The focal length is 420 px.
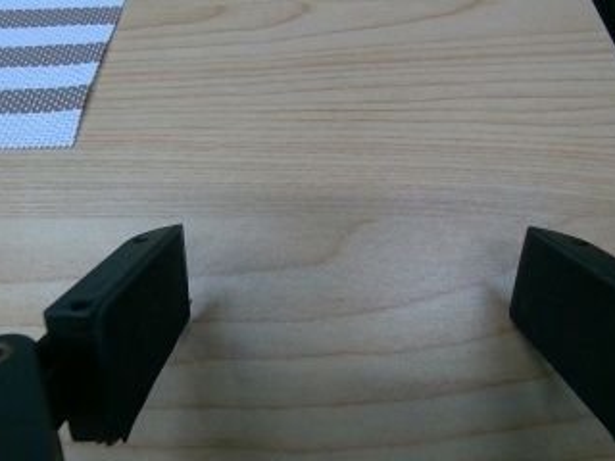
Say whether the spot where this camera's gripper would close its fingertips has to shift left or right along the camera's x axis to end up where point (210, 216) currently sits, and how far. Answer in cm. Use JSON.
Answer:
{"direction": "left", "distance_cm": 3.7}

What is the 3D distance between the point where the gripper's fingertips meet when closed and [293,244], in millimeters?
14

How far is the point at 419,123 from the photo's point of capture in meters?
0.134

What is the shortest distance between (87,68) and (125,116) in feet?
0.100

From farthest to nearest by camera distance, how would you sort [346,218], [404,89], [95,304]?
[404,89]
[346,218]
[95,304]

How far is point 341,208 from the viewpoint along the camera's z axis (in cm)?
12.0

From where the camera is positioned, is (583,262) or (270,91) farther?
(270,91)

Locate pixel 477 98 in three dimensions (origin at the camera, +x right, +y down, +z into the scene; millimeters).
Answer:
(57, -44, 138)

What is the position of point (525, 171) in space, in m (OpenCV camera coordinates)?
(0.065, -0.017, 0.124)

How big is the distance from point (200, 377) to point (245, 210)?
4.7cm

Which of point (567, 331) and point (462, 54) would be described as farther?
point (462, 54)

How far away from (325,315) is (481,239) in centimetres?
4.8

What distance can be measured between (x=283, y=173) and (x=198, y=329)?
0.051m

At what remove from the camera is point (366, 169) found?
12.6 centimetres

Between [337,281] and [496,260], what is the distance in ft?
0.141

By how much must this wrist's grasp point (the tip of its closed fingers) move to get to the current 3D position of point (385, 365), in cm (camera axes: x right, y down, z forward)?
(0.9, 2.4, -1.4)

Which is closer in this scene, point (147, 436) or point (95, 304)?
point (95, 304)

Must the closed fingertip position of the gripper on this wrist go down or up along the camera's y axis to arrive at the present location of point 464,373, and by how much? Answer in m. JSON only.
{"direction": "down", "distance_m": 0.025}

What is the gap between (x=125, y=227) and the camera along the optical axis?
0.119 m

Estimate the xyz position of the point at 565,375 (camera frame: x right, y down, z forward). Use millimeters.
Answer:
(48, 27, 76)

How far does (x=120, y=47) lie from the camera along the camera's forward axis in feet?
0.511

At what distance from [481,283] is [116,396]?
8.7 centimetres

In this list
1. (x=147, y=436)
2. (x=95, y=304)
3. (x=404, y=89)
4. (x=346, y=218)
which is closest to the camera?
(x=95, y=304)

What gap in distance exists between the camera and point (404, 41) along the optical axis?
152 mm

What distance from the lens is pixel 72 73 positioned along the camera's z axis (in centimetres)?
15.0

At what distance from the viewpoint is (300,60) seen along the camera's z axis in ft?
0.490

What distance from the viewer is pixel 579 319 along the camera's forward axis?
0.235 ft
